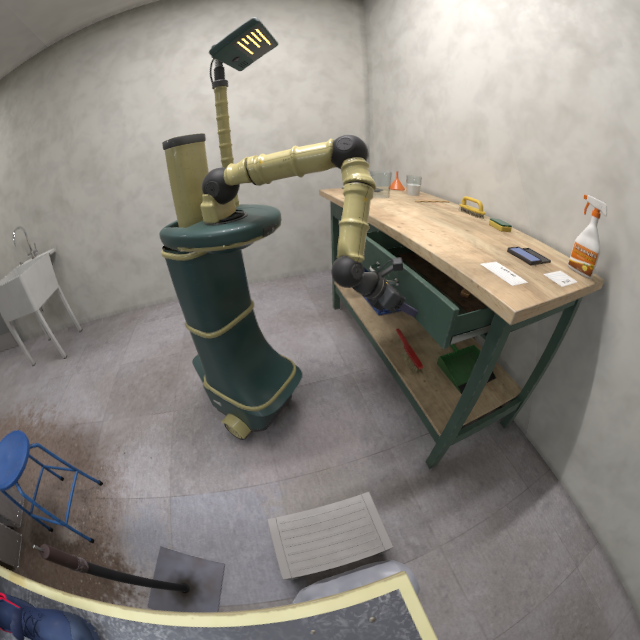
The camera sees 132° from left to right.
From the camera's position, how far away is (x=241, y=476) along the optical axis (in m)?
1.077

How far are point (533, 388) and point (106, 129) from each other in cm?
325.7

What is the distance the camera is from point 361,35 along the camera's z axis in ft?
4.741

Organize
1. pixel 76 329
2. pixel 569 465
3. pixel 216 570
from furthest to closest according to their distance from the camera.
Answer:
pixel 76 329 > pixel 569 465 > pixel 216 570

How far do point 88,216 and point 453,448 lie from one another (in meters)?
3.090

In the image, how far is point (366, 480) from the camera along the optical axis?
105.1 cm

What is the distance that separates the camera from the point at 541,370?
91.1 centimetres

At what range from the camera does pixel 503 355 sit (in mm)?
1241

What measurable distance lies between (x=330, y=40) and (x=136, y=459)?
321.1 cm

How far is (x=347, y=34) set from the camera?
1.425 meters

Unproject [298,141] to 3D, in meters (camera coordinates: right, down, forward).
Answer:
(-0.176, -1.457, 1.935)

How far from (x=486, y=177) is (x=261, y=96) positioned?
1740mm

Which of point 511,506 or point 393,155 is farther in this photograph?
point 393,155

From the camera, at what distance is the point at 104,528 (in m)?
0.747

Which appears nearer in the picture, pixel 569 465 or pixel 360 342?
pixel 569 465

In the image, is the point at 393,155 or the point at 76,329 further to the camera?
the point at 76,329

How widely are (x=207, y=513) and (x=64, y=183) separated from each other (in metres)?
2.663

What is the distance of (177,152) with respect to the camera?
66.2 centimetres

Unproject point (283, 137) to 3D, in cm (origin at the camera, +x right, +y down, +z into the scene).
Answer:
(-29.4, -146.9, 188.4)

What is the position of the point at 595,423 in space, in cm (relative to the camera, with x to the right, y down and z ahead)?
(114.3, 42.9, 68.1)

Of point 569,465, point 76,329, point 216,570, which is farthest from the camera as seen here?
point 76,329

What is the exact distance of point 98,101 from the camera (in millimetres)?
1182

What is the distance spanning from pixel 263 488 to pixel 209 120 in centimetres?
242.8
